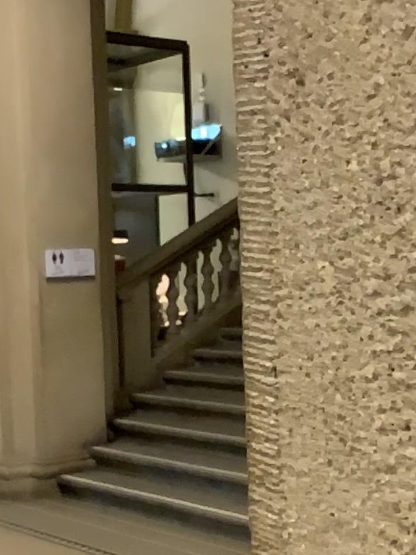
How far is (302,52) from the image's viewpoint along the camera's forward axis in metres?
0.41

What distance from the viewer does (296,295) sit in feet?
1.37

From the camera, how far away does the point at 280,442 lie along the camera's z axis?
0.43 m

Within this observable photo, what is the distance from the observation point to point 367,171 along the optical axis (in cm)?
39

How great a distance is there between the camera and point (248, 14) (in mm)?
460
